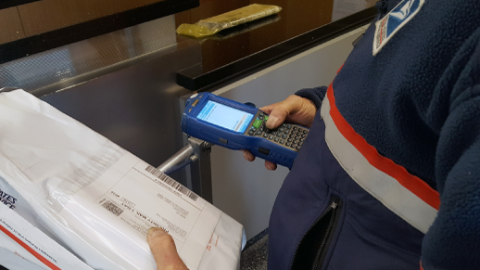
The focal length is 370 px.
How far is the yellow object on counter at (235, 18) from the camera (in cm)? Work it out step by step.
Edge pixels: (178, 34), (279, 6)
True span ≈ 30.0 cm
Apparent span = √((279 − 178)² + (34 − 6)²) = 105 px
Distance from the camera = focal length × true span ÷ apparent span = 370 × 30.0 ÷ 105 = 105.7 cm
